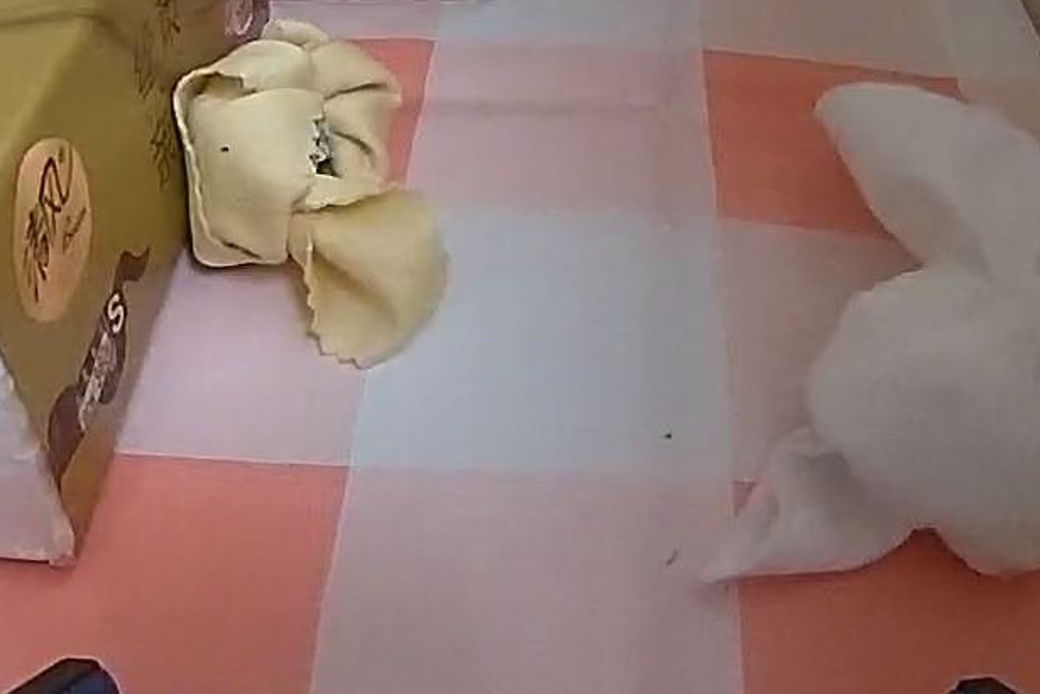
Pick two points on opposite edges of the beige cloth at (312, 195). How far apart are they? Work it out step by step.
Real size ≈ 3.4 cm
Edges: (192, 231), (387, 174)
Size in pixels = √((387 - 192)² + (231 - 174)²) = 203 px
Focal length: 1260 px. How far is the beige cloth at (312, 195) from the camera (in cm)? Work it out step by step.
Distance = focal length × real size / size in pixels = 1260 × 3.4 / 203 = 21.1 cm
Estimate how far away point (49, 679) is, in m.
0.124
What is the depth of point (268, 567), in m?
0.168
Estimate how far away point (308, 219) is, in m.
0.193
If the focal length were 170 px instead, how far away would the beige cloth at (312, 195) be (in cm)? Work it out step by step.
Distance = focal length × real size / size in pixels = 170 × 3.4 / 203 = 2.8 cm
